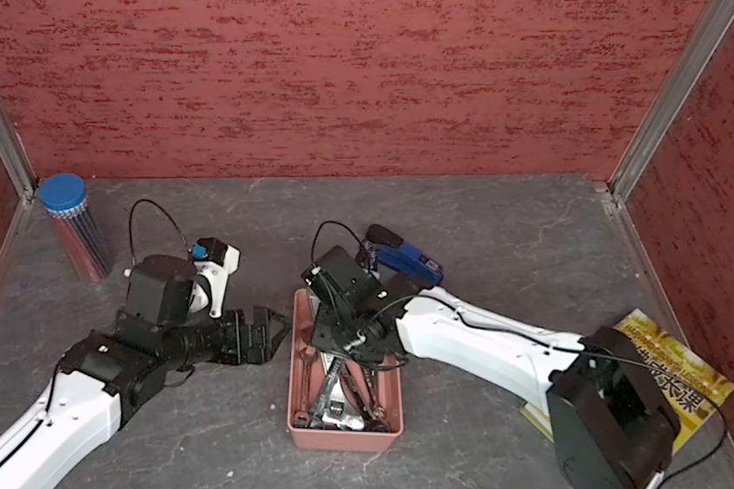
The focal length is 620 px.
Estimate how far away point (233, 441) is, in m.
0.91
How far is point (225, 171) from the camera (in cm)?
126.0
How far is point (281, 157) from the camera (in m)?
1.23
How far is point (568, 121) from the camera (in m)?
1.16
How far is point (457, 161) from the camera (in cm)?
123.2
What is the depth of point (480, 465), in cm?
88.7
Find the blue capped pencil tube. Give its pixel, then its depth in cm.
(63, 197), 93.7 cm
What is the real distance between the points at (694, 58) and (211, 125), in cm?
83.4
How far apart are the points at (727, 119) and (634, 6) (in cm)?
22.9
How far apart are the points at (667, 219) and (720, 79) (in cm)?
26.1
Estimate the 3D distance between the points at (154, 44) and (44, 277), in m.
0.45
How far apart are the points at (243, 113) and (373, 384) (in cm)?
53.8
